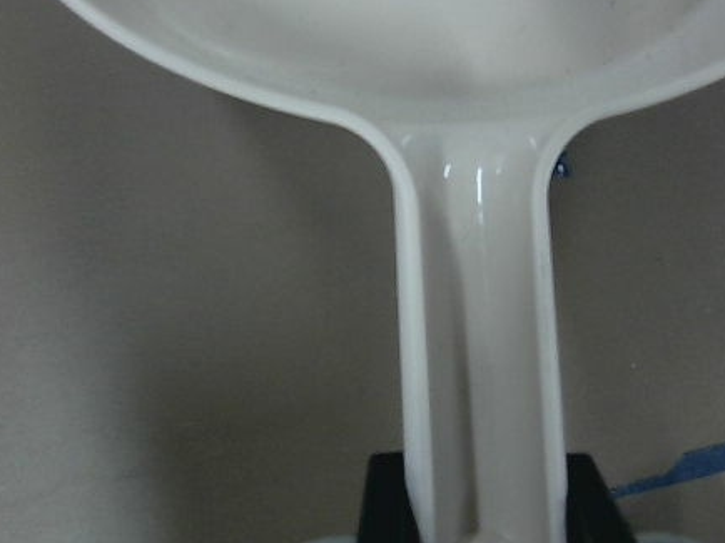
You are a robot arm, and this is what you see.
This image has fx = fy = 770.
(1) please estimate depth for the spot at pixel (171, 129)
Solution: 10.0 inches
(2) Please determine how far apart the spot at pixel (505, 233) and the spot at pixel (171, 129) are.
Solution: 5.9 inches
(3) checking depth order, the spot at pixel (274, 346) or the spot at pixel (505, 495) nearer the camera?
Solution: the spot at pixel (505, 495)
